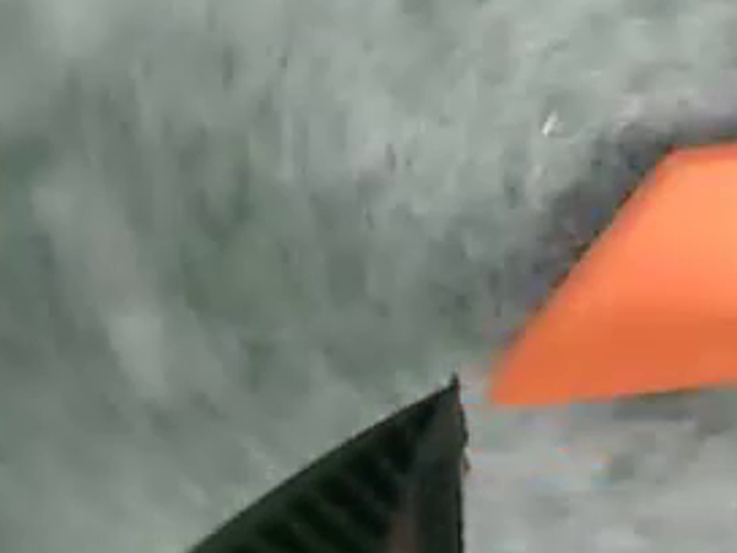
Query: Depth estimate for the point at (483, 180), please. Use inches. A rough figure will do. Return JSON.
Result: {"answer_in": 6}
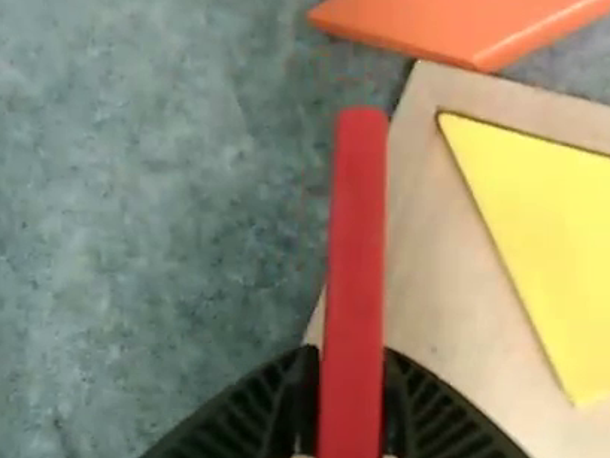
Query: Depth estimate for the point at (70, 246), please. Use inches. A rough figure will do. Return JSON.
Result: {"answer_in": 8}
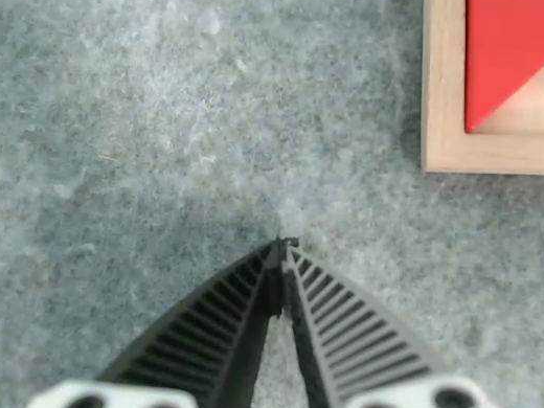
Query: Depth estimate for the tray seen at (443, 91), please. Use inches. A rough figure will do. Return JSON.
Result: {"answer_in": 5}
